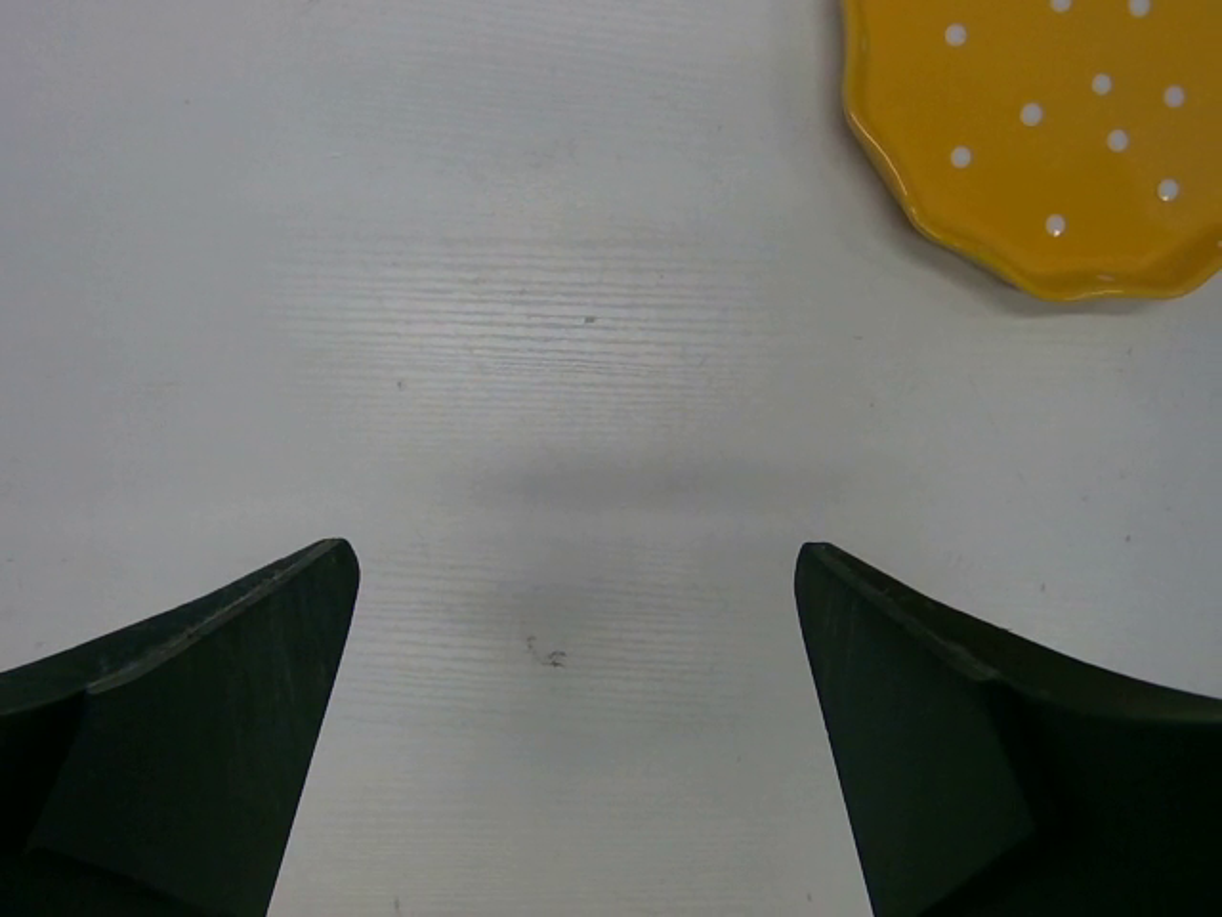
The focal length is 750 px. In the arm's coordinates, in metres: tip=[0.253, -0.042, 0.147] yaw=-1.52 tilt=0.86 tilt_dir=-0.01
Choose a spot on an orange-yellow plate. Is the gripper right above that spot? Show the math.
Orange-yellow plate: pixel (1041, 134)
Where the gripper would land: (564, 505)
Offset right in the picture: about 0.174 m
Offset up in the picture: about 0.137 m
Picture right, in the arm's axes = (cos(yaw), sin(yaw)) = (cos(-1.52), sin(-1.52)) = (0.051, -0.999)
Picture up, in the arm's axes = (-sin(yaw), cos(yaw)) = (0.999, 0.051)
Move = offset right * picture right + offset up * picture up = 0.174 * (0.051, -0.999) + 0.137 * (0.999, 0.051) = (0.146, -0.167) m
Target = tip + move = (0.253, -0.042) + (0.146, -0.167) = (0.399, -0.209) m
Distance to move = sqrt(0.146^2 + (-0.167)^2) = 0.222 m
Lined up (within 0.02 m)? 0.222 >= 0.02, so no
